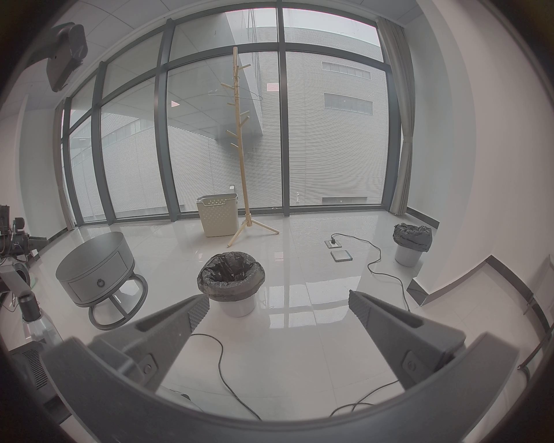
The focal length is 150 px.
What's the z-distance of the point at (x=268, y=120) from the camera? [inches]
around 59.2 in

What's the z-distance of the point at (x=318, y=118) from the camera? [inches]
around 58.7 in

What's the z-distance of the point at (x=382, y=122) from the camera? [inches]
around 59.2 in

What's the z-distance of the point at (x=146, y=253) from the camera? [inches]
around 42.6 in

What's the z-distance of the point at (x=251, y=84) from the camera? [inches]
around 51.4 in

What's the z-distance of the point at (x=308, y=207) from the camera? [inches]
around 72.5 in

